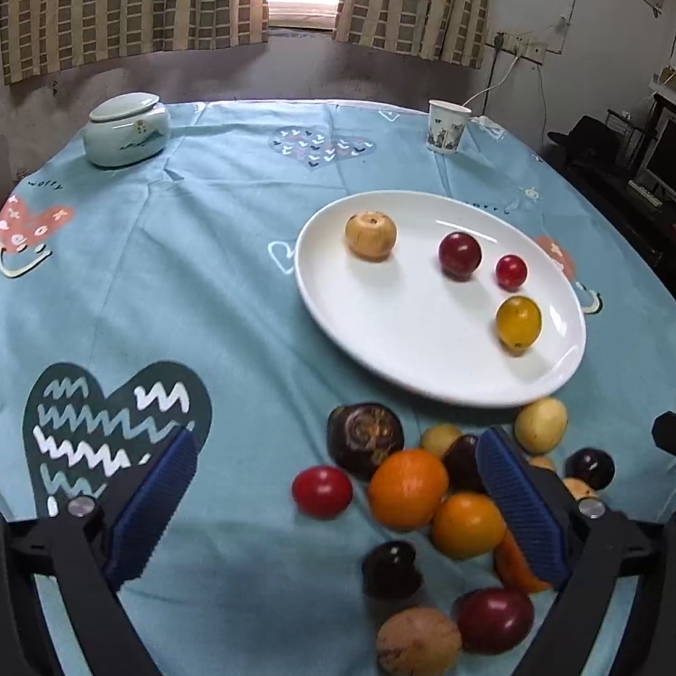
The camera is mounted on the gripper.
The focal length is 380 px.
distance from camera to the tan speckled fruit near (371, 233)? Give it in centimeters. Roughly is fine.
32 centimeters.

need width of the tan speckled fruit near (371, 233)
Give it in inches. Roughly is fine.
2 inches.

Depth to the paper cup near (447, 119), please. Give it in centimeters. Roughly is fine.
53 centimeters.

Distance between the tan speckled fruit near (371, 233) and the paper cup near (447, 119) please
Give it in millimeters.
361 millimeters.

